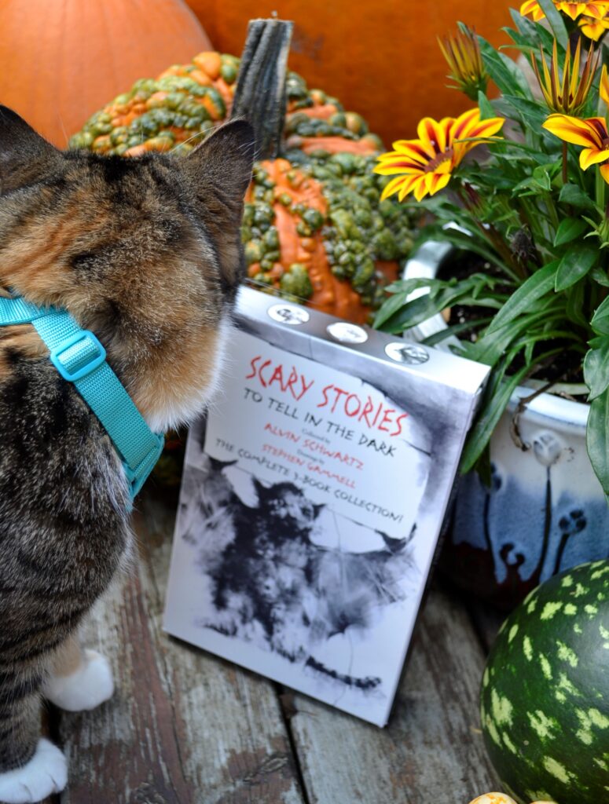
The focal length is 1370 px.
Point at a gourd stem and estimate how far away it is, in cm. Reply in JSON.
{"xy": [265, 84], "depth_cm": 91.3}
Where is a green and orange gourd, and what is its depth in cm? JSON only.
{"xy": [287, 188], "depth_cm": 92.2}
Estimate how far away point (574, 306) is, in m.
0.794
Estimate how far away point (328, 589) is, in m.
0.825
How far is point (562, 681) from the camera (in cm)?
72.9
